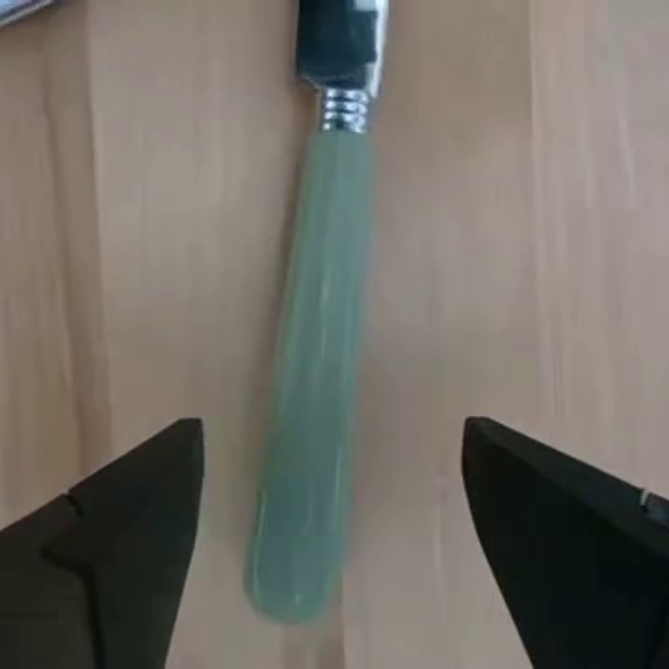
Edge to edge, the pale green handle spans 1.7 cm.
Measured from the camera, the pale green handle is 12.8 cm away.
